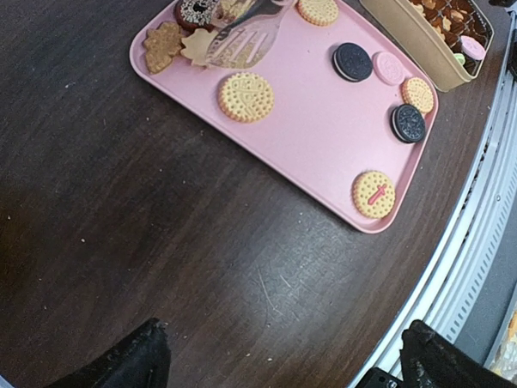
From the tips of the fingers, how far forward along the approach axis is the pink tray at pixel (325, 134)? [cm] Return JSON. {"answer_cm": 21.1}
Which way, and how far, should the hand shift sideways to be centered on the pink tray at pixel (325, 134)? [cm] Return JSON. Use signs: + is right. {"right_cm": 3.8}
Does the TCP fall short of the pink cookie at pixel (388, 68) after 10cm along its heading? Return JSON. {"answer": true}
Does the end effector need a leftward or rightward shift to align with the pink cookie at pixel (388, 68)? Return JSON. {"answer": "right"}
